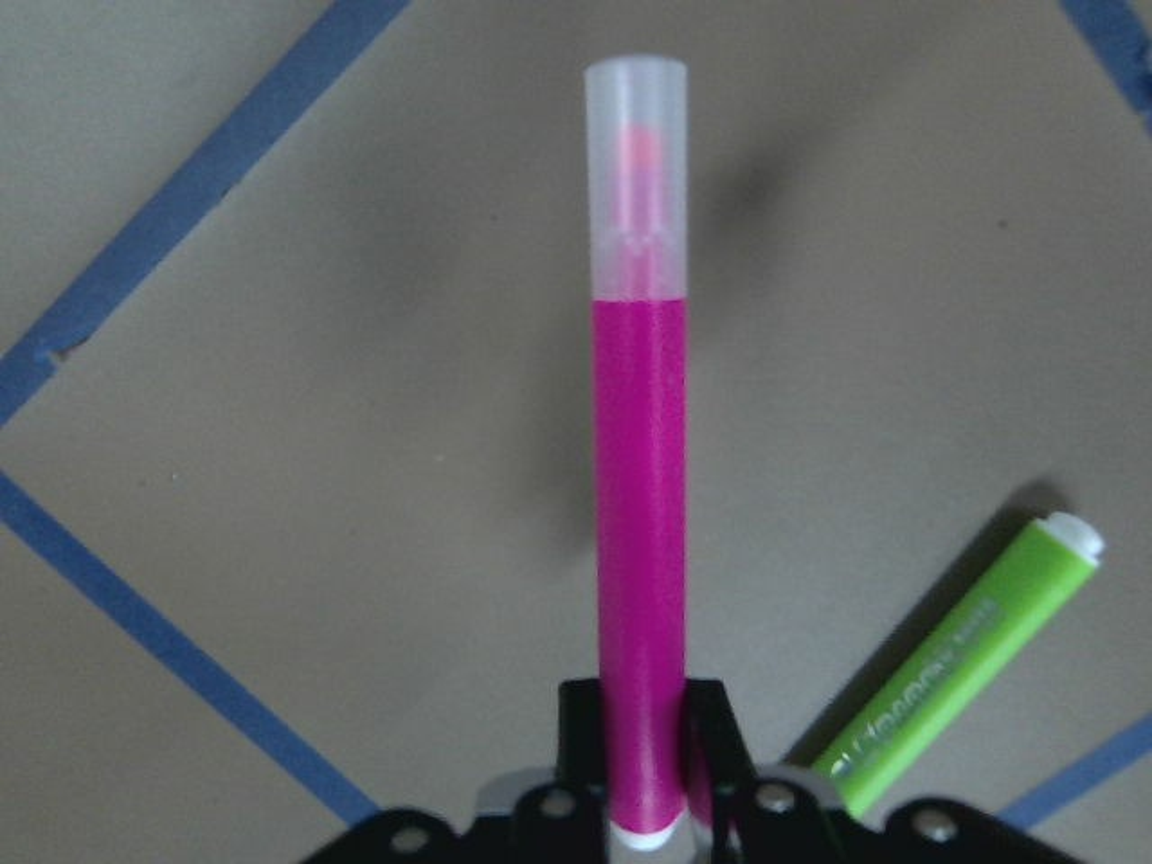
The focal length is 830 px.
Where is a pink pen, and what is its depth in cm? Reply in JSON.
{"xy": [638, 188], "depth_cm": 12.8}
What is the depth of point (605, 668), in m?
0.145
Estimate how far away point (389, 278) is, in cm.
17.5
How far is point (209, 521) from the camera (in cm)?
19.1
